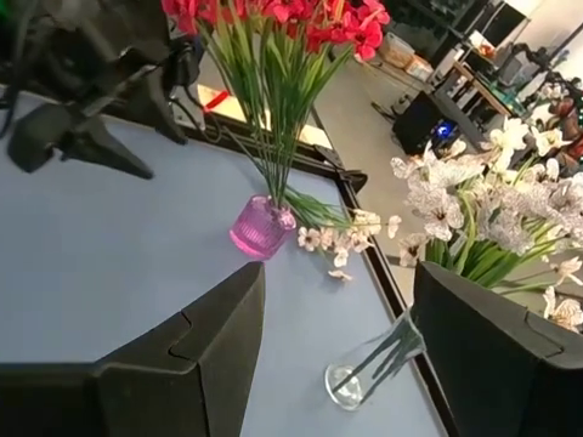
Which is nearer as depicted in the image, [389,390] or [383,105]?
[389,390]

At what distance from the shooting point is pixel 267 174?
47.1cm

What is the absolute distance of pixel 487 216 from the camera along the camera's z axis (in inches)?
10.41

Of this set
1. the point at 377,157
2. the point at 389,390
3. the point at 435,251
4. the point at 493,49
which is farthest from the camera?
the point at 493,49

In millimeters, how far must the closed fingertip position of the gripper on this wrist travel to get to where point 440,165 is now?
161

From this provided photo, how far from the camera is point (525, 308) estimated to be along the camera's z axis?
0.075 meters

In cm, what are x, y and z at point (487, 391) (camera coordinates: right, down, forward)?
(3.7, 3.3, 7.2)

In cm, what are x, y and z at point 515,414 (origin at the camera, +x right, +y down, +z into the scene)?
(3.8, 3.3, 6.4)

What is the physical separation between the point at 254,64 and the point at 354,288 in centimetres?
35.2

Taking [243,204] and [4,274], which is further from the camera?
[243,204]

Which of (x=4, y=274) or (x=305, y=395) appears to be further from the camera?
(x=305, y=395)

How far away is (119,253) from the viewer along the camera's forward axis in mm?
435

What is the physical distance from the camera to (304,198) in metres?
0.631

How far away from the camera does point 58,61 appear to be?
343mm

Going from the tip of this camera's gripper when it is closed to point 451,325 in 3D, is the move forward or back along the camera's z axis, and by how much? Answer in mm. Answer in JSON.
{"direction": "back", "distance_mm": 23}

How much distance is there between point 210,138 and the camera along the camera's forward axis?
655 millimetres

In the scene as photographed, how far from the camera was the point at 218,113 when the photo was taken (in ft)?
2.277

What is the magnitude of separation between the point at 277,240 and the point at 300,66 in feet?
0.733

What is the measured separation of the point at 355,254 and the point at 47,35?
0.491 metres

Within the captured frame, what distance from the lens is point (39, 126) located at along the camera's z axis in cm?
31.3

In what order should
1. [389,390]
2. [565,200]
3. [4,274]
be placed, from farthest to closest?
[389,390], [4,274], [565,200]

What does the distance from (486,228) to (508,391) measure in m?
0.222

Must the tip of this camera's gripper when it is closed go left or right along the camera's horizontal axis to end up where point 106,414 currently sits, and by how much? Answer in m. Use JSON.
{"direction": "left", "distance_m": 0.033}

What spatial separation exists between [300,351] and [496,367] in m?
0.416

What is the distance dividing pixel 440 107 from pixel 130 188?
3.337 metres

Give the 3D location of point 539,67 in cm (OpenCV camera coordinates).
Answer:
(223.6, -136.0, 337.6)

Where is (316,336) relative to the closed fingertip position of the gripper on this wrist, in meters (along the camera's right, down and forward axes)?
(0.015, 0.129, 0.381)
